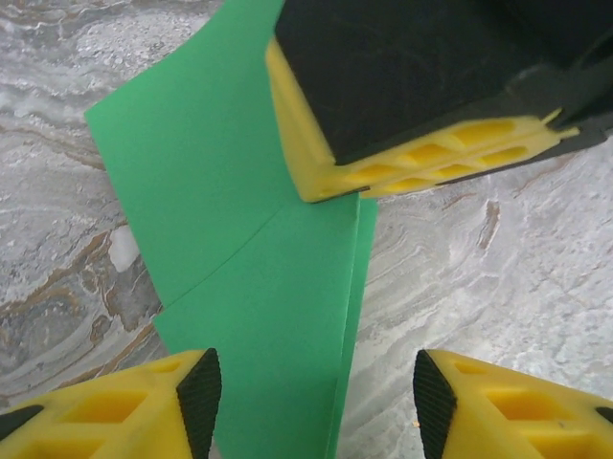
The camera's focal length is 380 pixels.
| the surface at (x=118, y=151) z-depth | 15.7 cm. |
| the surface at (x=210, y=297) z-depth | 13.2 cm. |
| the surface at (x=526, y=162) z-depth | 8.6 cm. |
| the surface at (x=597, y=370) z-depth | 13.8 cm. |
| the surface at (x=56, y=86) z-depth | 18.1 cm. |
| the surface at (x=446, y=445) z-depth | 7.4 cm. |
